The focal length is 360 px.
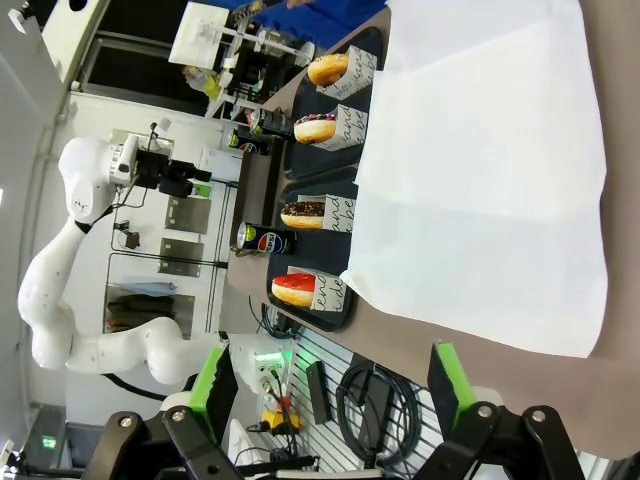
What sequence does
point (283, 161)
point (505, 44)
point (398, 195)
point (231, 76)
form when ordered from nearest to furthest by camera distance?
point (505, 44), point (398, 195), point (283, 161), point (231, 76)

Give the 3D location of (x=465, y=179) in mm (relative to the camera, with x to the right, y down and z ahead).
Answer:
(154, -73, 346)

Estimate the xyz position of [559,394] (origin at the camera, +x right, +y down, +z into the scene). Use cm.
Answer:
(20.5, 12.0, 24.1)

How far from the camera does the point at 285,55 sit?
8.358 ft

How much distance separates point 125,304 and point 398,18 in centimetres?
379.8

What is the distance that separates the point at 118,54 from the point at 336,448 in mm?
4208

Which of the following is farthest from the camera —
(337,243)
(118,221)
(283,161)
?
(118,221)

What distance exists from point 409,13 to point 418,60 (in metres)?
0.087

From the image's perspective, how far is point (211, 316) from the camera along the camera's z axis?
3825 mm

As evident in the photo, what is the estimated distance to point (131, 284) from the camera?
3474mm

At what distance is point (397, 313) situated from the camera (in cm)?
41.1

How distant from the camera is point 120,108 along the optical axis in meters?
3.255

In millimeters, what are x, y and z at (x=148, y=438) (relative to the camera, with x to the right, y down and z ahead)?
(-48, 54, 88)

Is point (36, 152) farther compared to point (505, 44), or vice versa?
point (36, 152)

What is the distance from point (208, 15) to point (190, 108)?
4.736 feet

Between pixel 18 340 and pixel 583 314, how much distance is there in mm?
4242

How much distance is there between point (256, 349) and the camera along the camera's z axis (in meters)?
0.995

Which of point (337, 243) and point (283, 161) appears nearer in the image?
point (337, 243)

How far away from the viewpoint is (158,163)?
60.4cm

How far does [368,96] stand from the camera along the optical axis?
533 millimetres

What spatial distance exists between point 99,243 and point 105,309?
70.0cm

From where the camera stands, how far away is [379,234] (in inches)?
17.50

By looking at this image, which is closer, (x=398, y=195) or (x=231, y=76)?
(x=398, y=195)
